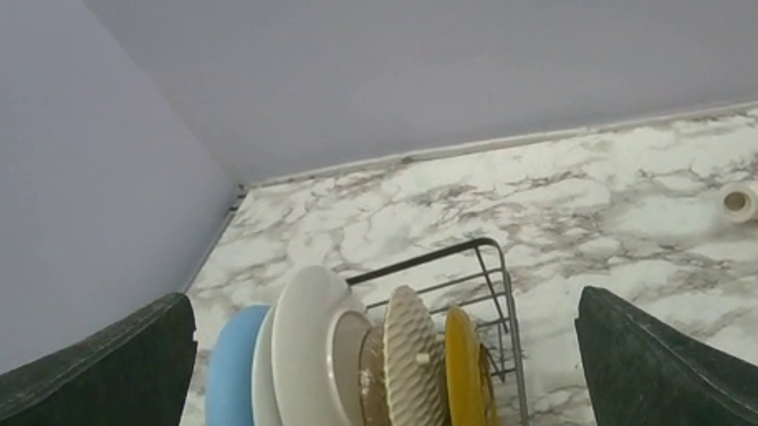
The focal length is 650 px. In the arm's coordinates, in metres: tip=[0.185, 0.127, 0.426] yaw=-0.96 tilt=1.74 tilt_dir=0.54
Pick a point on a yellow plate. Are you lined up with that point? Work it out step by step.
Yellow plate: at (474, 411)
Spot straight below the gripper: below the image
Gap right in the image ≈ -0.077 m
Gap up in the image ≈ 0.176 m
Image right, in the arm's axes = (cos(yaw), sin(yaw)) = (cos(-0.96), sin(-0.96)) = (0.574, -0.819)
Image up, in the arm's axes = (-sin(yaw), cos(yaw)) = (0.819, 0.574)
Move = gap right × image right + gap up × image up = -0.077 × (0.574, -0.819) + 0.176 × (0.819, 0.574) = (0.100, 0.164) m
Target = tip + move = (0.185, 0.127) + (0.100, 0.164) = (0.285, 0.291) m
Distance to move = √(0.100² + 0.164²) = 0.192 m
Lined up (within 0.02 m)? 0.192 ≥ 0.02, so no
